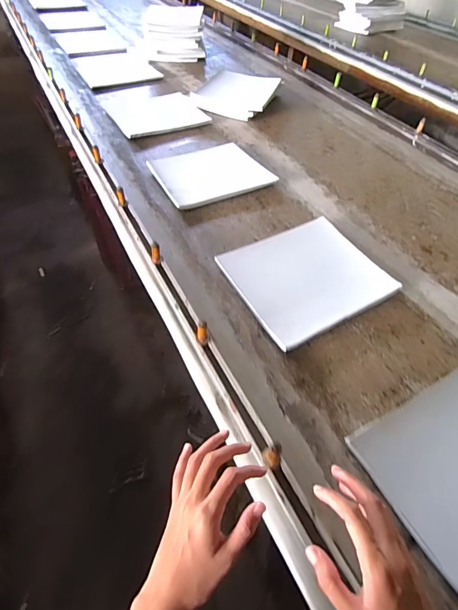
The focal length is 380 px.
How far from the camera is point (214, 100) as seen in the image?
1.141 metres

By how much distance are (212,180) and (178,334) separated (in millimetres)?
424

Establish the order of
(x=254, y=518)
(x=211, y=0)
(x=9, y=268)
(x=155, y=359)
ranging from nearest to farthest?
(x=254, y=518) → (x=155, y=359) → (x=9, y=268) → (x=211, y=0)

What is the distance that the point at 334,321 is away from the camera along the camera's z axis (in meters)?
0.651

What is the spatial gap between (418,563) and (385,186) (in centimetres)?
76.4

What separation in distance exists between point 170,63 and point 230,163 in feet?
2.696

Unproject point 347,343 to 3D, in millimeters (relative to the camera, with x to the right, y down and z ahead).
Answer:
(196, 59, 644)

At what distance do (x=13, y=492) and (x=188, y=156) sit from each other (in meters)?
1.130

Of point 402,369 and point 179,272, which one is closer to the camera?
point 402,369

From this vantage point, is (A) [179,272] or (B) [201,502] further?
(A) [179,272]

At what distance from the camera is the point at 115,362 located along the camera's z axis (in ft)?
4.864

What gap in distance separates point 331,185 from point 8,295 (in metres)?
1.443

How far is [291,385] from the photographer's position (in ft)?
1.948

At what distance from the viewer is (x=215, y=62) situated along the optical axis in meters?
1.450

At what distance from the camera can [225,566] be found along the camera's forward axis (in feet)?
1.194

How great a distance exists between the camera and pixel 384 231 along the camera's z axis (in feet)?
2.720

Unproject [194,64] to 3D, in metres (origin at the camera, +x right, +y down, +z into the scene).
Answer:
(-0.142, -0.992, 1.413)

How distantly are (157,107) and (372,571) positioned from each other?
1.214 m

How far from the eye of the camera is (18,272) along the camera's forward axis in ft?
5.721

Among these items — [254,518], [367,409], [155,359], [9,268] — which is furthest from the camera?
[9,268]

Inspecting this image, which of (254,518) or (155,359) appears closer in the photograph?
(254,518)

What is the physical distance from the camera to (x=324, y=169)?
96.6 cm

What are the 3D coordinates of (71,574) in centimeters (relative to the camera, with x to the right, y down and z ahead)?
(-45.4, 75.8, 119.2)
